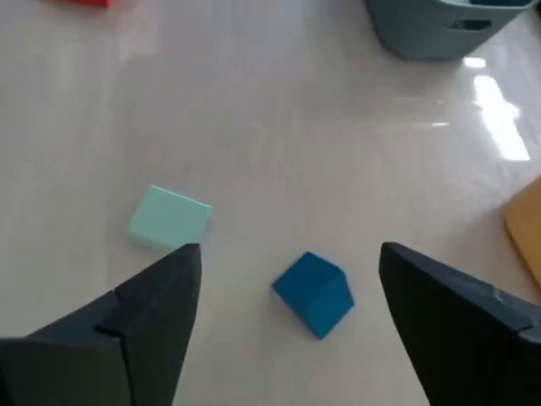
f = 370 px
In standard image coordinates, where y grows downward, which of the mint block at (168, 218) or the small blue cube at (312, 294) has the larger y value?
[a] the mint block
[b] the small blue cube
[b]

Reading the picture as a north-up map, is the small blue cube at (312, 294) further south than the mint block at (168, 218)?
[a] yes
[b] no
[a]

